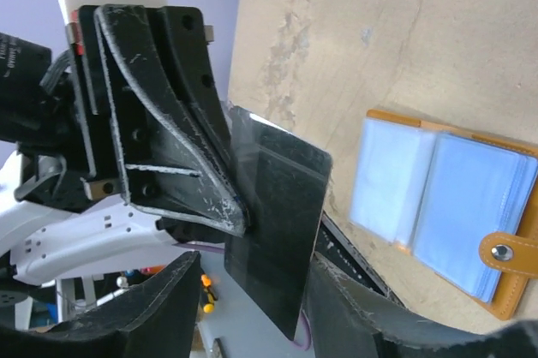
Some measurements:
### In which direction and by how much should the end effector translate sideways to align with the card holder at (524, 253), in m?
right: 0.140 m

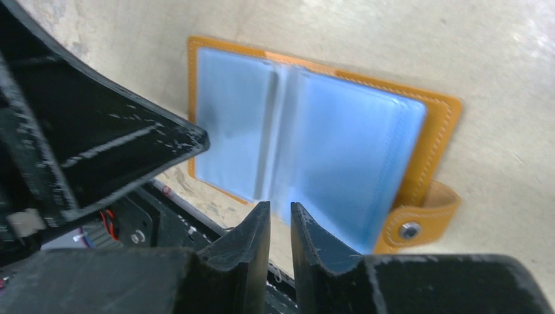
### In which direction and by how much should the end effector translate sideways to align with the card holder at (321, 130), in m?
right: 0.021 m

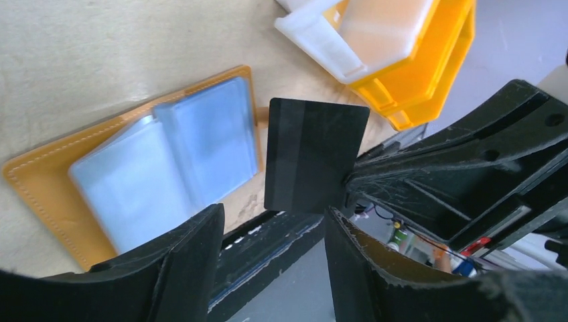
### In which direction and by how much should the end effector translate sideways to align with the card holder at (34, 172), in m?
left: 0.121 m

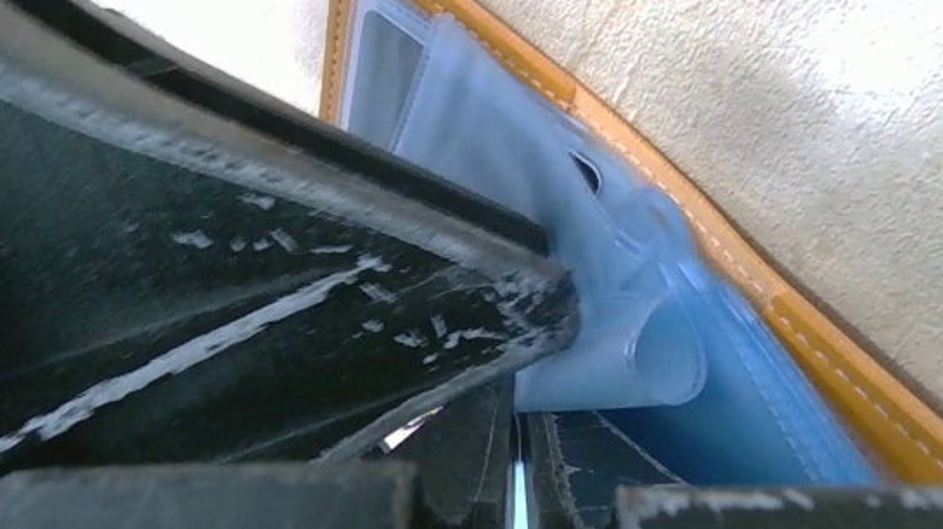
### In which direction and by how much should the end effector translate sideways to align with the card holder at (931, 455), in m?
right: 0.051 m

